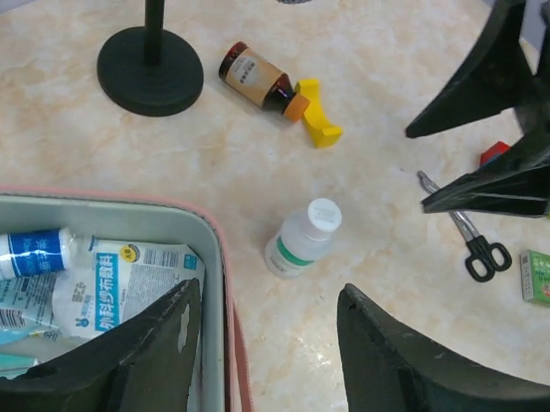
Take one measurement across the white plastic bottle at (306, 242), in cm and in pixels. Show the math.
True span ≈ 4.3 cm
Opposite edges: (287, 216), (318, 258)
Apparent span = √((318 - 287)² + (258 - 216)²) = 52 px
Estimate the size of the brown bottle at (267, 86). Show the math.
True span ≈ 9.9 cm
Opposite edges: (226, 56), (303, 113)
Apparent span = √((303 - 226)² + (113 - 56)²) = 96 px
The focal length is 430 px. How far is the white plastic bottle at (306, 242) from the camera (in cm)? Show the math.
Depth = focal length × true span / apparent span = 430 × 4.3 / 52 = 35.6 cm
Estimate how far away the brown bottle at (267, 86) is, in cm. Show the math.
Depth = focal length × true span / apparent span = 430 × 9.9 / 96 = 44.3 cm
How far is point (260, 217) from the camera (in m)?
0.432
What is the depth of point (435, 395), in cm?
6.2
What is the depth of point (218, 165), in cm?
44.2
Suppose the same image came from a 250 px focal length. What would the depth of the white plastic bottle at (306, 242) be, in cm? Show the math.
Depth = focal length × true span / apparent span = 250 × 4.3 / 52 = 20.7 cm
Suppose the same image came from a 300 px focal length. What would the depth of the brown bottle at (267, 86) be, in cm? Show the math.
Depth = focal length × true span / apparent span = 300 × 9.9 / 96 = 30.9 cm
